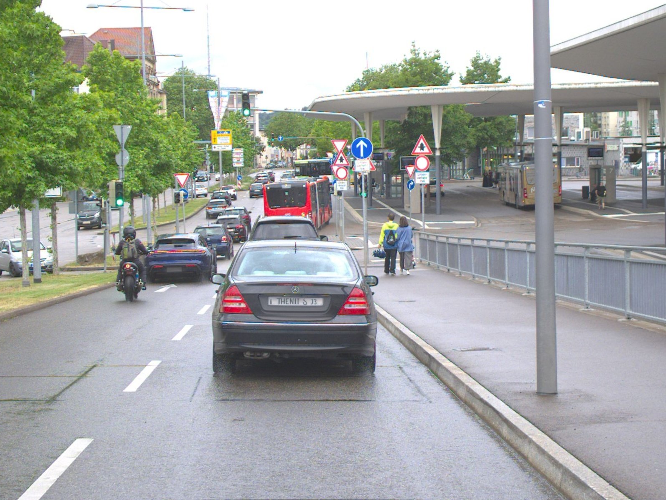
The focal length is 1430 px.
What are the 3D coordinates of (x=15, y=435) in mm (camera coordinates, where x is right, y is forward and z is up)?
(-2302, 10313, -1333)

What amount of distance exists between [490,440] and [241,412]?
240 cm

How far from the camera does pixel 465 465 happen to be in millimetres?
9437

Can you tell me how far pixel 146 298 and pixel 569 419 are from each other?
20822 mm

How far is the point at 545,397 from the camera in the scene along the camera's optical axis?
1143cm

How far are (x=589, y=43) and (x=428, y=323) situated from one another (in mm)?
28434

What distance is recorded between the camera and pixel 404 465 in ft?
30.5

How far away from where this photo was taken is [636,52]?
1804 inches

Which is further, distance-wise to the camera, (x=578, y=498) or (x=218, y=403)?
(x=218, y=403)

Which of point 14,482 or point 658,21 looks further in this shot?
point 658,21

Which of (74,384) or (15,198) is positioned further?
(15,198)

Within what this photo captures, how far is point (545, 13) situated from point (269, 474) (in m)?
4.45

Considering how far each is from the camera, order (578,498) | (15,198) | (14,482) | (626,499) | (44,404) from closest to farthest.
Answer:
1. (626,499)
2. (578,498)
3. (14,482)
4. (44,404)
5. (15,198)

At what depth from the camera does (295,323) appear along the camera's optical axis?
1364 centimetres

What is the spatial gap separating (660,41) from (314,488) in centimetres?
3530

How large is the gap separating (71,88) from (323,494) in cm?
2987

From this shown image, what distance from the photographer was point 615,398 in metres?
11.3

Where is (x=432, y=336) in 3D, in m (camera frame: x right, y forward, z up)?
(1.25, 17.99, -1.09)

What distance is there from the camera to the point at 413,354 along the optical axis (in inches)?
683

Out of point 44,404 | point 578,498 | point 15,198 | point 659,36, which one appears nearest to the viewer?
point 578,498

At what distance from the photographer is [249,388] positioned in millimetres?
13444

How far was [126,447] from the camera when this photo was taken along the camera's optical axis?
10082 mm

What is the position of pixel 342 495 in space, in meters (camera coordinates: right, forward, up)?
(0.05, 8.23, -1.40)
